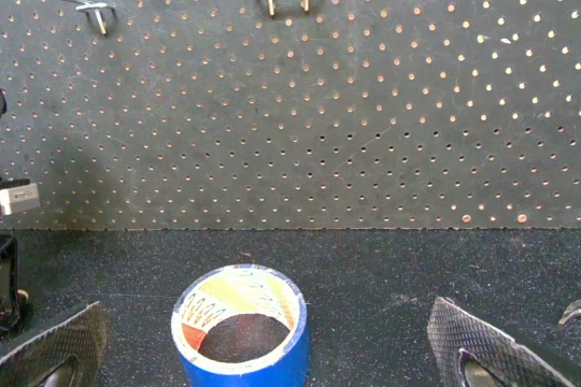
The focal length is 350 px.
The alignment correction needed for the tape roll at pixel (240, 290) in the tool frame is 0.025 m to the left and 0.122 m down.
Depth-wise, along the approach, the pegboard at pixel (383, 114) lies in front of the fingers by 0.249 m.
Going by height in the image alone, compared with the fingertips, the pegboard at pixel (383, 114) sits higher.
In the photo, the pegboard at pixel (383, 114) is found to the right of the gripper.
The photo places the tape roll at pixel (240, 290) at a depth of 0.276 m.
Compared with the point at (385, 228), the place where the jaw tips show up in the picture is lower.
